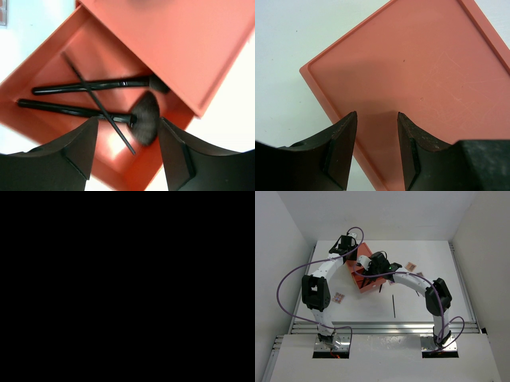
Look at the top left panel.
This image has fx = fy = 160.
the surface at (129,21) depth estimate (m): 0.160
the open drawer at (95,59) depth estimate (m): 0.214
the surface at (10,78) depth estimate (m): 0.139
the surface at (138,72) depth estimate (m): 0.232
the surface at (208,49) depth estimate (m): 0.198
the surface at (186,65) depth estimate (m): 0.184
